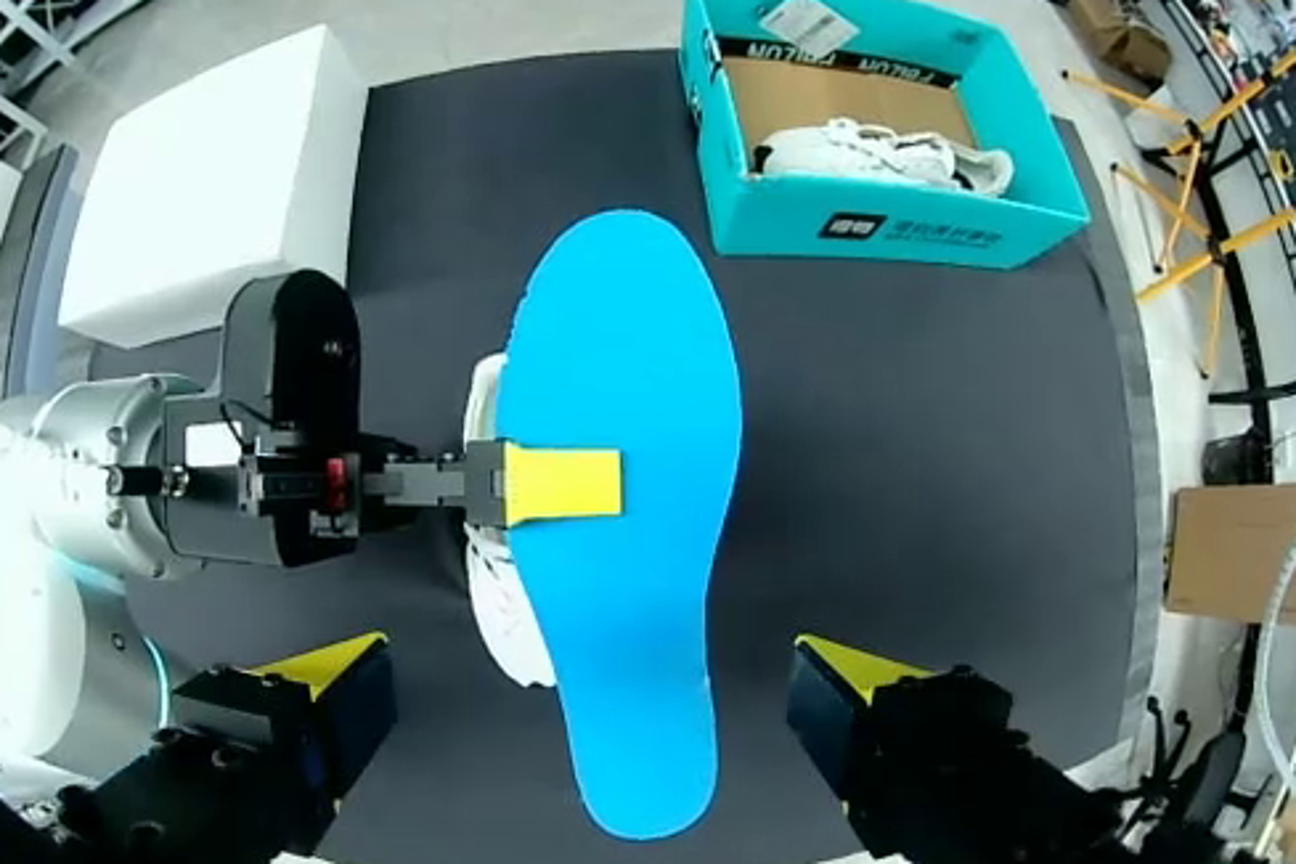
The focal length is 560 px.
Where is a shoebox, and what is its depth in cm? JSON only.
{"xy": [780, 54], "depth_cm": 53.6}
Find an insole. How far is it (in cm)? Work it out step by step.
Pixel: (621, 361)
Opposite edges: (518, 526), (722, 526)
Size in pixels = 722 - 518 = 204 px
True size: about 7.1 cm
Depth = focal length * true size / size in pixels = 560 * 7.1 / 204 = 19.5 cm
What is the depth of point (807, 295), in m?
0.53
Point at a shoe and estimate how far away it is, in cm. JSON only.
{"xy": [846, 149], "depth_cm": 46.0}
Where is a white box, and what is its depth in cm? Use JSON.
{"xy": [221, 186], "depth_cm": 42.1}
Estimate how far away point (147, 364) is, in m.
0.56
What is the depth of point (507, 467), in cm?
17.0
